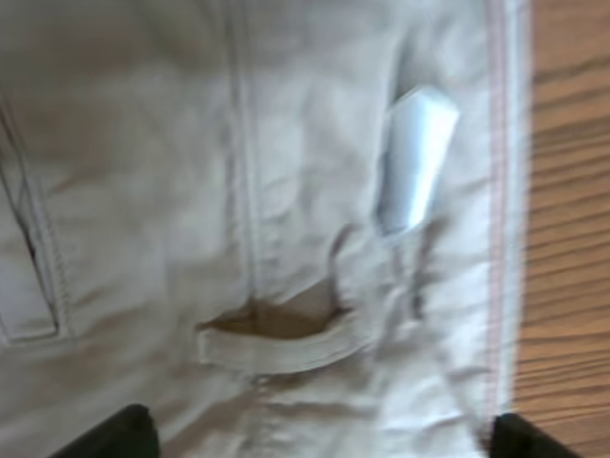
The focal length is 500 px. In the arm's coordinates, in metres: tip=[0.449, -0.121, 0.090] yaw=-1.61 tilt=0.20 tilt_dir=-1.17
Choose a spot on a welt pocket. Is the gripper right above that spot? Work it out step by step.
Welt pocket: at (3, 247)
Going straight down, the gripper lands at: (276, 253)
Offset right in the picture ≈ -0.093 m
Offset up in the picture ≈ 0.006 m
Picture right, in the arm's axes = (cos(yaw), sin(yaw)) = (cos(-1.61), sin(-1.61)) = (-0.039, -0.999)
Picture up, in the arm's axes = (-sin(yaw), cos(yaw)) = (0.999, -0.039)
Move = offset right · picture right + offset up · picture up = -0.093 · (-0.039, -0.999) + 0.006 · (0.999, -0.039) = (0.010, 0.093) m
Target = tip + move = (0.449, -0.121) + (0.010, 0.093) = (0.459, -0.028) m
Length of the move = √(0.010² + 0.093²) = 0.094 m
Lined up (within 0.02 m)? 0.094 ≥ 0.02, so no
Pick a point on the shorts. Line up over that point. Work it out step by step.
Shorts: at (139, 208)
Going straight down, the gripper lands at: (276, 253)
Offset right in the picture ≈ -0.047 m
Offset up in the picture ≈ 0.018 m
Picture right, in the arm's axes = (cos(yaw), sin(yaw)) = (cos(-1.61), sin(-1.61)) = (-0.039, -0.999)
Picture up, in the arm's axes = (-sin(yaw), cos(yaw)) = (0.999, -0.039)
Move = offset right · picture right + offset up · picture up = -0.047 · (-0.039, -0.999) + 0.018 · (0.999, -0.039) = (0.020, 0.046) m
Target = tip + move = (0.449, -0.121) + (0.020, 0.046) = (0.469, -0.075) m
Length of the move = √(0.020² + 0.046²) = 0.050 m
Already lined up (within 0.02 m)? 0.050 ≥ 0.02, so no
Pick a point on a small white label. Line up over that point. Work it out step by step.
Small white label: at (416, 153)
Going straight down, the gripper lands at: (276, 253)
Offset right in the picture ≈ 0.051 m
Offset up in the picture ≈ 0.035 m
Picture right, in the arm's axes = (cos(yaw), sin(yaw)) = (cos(-1.61), sin(-1.61)) = (-0.039, -0.999)
Picture up, in the arm's axes = (-sin(yaw), cos(yaw)) = (0.999, -0.039)
Move = offset right · picture right + offset up · picture up = 0.051 · (-0.039, -0.999) + 0.035 · (0.999, -0.039) = (0.033, -0.052) m
Target = tip + move = (0.449, -0.121) + (0.033, -0.052) = (0.482, -0.173) m
Length of the move = √(0.033² + (-0.052)²) = 0.062 m
Already lined up (within 0.02 m)? 0.062 ≥ 0.02, so no
